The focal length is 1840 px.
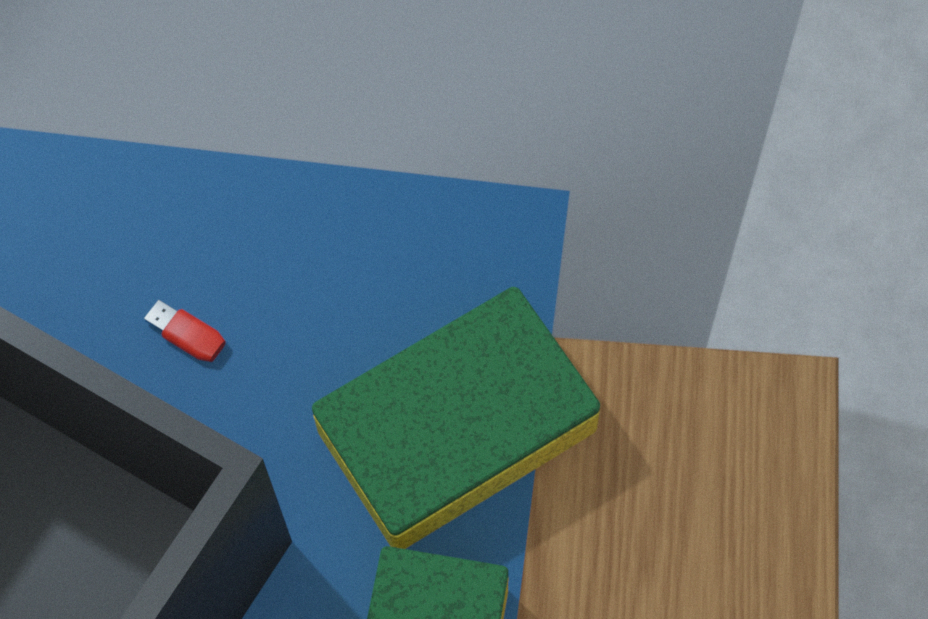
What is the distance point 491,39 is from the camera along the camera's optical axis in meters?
1.271

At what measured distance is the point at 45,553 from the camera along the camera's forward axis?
852 millimetres

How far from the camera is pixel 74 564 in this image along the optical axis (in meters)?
0.850

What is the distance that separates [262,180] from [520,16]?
14.38 inches

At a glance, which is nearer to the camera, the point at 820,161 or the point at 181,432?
the point at 181,432

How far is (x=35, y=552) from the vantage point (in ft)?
2.796

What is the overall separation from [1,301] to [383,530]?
8.98 inches

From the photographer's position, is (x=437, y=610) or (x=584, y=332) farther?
(x=584, y=332)

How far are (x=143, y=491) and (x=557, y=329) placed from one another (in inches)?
35.58

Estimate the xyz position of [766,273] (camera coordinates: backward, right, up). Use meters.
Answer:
(-1.902, 0.313, 0.037)

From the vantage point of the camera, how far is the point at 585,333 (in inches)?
68.30

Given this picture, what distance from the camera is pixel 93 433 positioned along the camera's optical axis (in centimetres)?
83.4

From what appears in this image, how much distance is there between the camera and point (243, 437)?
34.50 inches

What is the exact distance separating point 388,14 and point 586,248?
1.251ft

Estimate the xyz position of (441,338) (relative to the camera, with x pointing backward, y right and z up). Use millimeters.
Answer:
(-859, -11, -14)

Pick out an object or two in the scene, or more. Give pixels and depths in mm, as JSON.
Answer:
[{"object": "sponge", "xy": [456, 417], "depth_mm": 844}]

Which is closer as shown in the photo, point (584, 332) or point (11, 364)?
point (11, 364)

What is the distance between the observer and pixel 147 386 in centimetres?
88.7
